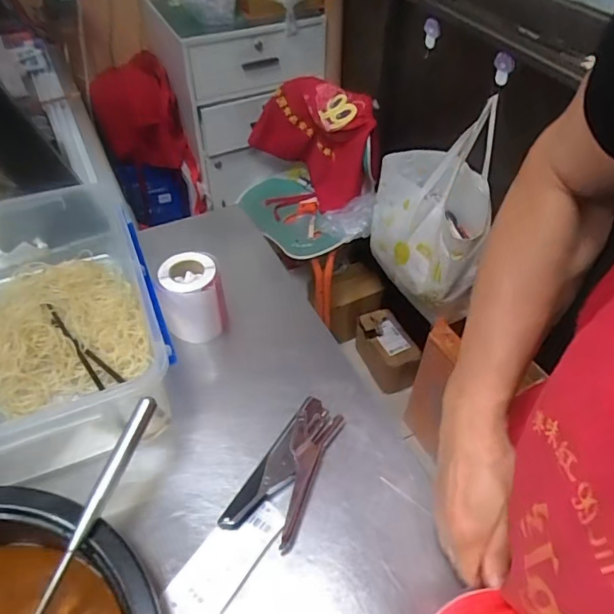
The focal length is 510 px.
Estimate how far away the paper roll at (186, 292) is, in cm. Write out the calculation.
Edges: (191, 251), (192, 343)
Actual span ≈ 11.9 cm
Span in pixels = √((192 - 191)² + (343 - 251)²) = 92 px
Distance from the camera = focal length × actual span / span in pixels = 510 × 11.9 / 92 = 66.0 cm
